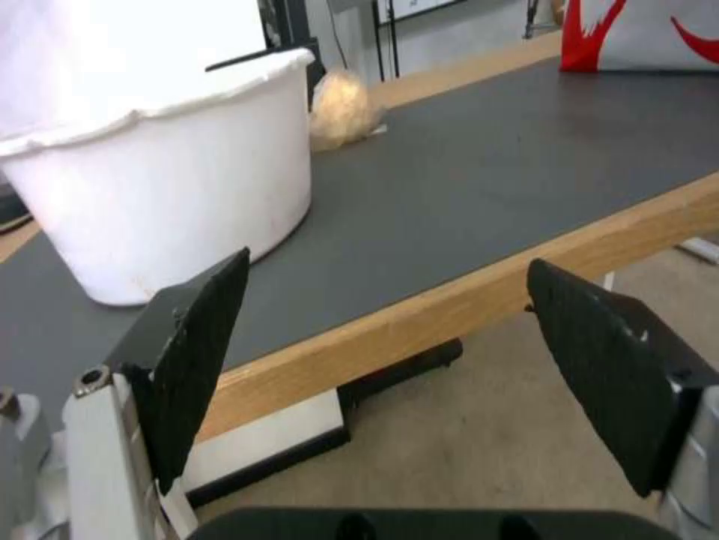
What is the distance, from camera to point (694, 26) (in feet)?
1.18

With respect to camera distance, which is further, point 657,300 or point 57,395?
point 657,300

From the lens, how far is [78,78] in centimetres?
68.5

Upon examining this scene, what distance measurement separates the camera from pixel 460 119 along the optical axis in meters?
0.44

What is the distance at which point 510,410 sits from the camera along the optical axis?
44.98 inches

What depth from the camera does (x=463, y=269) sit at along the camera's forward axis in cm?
21.7

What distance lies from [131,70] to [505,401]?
1190mm

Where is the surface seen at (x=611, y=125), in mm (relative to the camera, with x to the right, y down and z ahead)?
(229, -101, 331)

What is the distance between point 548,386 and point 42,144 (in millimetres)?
1298

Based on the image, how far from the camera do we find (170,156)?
0.656 feet

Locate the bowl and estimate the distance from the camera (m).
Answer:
(165, 172), 0.203 m

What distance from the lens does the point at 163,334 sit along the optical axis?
0.281 feet

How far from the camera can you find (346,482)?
1.09m

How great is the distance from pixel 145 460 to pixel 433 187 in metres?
0.27

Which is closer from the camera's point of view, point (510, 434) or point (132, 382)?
point (132, 382)

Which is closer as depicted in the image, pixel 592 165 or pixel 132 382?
pixel 132 382

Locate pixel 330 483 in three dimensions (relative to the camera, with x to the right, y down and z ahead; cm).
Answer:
(-9.0, 47.2, 109.4)

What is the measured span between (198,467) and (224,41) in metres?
0.91
